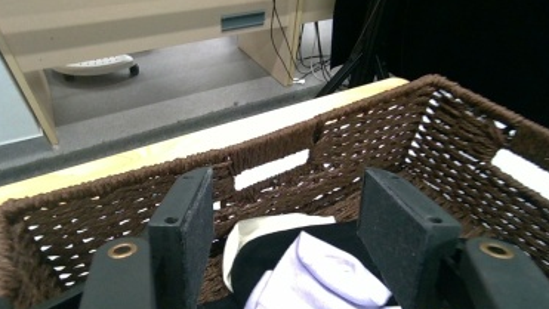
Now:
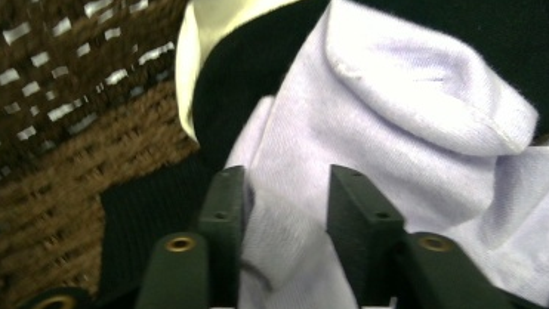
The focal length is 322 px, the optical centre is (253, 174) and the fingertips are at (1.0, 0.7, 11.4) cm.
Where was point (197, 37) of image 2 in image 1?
[238, 238]
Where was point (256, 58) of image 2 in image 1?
[264, 252]
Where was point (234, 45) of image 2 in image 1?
[255, 244]
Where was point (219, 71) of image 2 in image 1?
[246, 256]
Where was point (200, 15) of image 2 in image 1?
[240, 229]
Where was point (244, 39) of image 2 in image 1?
[260, 242]
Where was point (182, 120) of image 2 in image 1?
[224, 277]
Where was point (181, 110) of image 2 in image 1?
[224, 272]
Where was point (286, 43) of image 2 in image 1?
[279, 247]
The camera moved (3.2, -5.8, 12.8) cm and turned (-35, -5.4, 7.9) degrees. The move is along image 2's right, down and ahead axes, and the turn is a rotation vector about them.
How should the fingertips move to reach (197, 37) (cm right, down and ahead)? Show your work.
Same point in image 1: (238, 238)
Lens distortion: small
Corrected for the turn = (238, 238) rotated by (35, 5.4, -7.9) degrees = (264, 32)
Disparity in x = 264 - 197 = 67 px
Pixels from centre = 264 - 253 = 11 px
Depth = (focal length × move right - pixels from centre × move ahead) / disparity = (322 × 3.2 - 11 × 12.8) / 67 = (1030.4 - 140.8) / 67 = 889.6 / 67 = 13.3 cm
Right of the camera = (x - centre x) × depth / focal length = (197 - 253) × 13.3 / 322 = -2.3 cm
Down from the camera = (y - centre y) × depth / focal length = (37 - 174) × 13.3 / 322 = -5.7 cm
Offset = (right, down, depth) - fingertips = (-2.3, -5.7, 13.3) - (1.0, 0.7, 11.4) = (-3.3, -6.4, 1.9) cm
Is that point where the fingertips would close? no
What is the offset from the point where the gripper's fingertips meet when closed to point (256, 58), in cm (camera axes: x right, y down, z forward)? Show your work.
Same point in image 1: (264, 252)
Lens distortion: small
Corrected for the turn = (264, 252) rotated by (35, 5.4, -7.9) degrees = (293, 43)
Disparity in x = 293 - 256 = 37 px
Pixels from centre = 293 - 253 = 40 px
Depth = (focal length × move right - pixels from centre × move ahead) / disparity = (322 × 3.2 - 40 × 12.8) / 37 = (1030.4 - 512) / 37 = 518.4 / 37 = 14.0 cm
Right of the camera = (x - centre x) × depth / focal length = (256 - 253) × 14.0 / 322 = 0.1 cm
Down from the camera = (y - centre y) × depth / focal length = (58 - 174) × 14.0 / 322 = -5.0 cm
Offset = (right, down, depth) - fingertips = (0.1, -5.0, 14.0) - (1.0, 0.7, 11.4) = (-0.9, -5.7, 2.6) cm
Is that point where the fingertips would close? no
